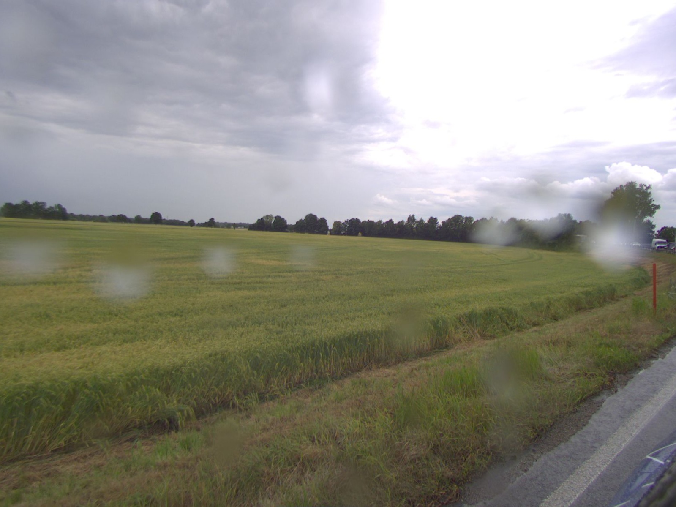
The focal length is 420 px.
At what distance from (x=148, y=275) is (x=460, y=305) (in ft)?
43.5

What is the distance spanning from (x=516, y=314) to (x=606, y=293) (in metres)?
9.64

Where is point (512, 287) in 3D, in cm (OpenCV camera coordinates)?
(827, 156, 2028)

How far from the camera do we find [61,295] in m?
12.4

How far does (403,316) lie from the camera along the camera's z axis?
10.7 meters

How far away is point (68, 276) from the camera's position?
53.2ft

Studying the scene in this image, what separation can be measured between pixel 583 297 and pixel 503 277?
9385 mm

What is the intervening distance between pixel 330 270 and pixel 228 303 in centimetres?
1487

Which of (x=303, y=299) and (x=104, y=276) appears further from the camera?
(x=104, y=276)

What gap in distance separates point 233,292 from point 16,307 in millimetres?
6132

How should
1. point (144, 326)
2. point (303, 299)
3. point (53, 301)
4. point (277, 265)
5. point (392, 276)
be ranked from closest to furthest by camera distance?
point (144, 326) < point (53, 301) < point (303, 299) < point (392, 276) < point (277, 265)

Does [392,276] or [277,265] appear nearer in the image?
[392,276]

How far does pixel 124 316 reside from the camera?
32.1ft

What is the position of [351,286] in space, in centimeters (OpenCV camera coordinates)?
(57, 132, 1765)

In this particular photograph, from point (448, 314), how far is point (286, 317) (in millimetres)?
4328

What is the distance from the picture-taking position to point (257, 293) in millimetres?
14361

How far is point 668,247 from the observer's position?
262 feet

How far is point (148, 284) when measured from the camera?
15682 millimetres

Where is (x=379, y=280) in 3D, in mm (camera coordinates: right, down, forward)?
(2061, 1293, 21084)

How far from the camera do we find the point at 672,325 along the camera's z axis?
8140 millimetres

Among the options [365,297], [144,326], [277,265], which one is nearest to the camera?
[144,326]

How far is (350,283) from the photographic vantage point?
19.6 m

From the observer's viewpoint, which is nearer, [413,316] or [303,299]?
[413,316]
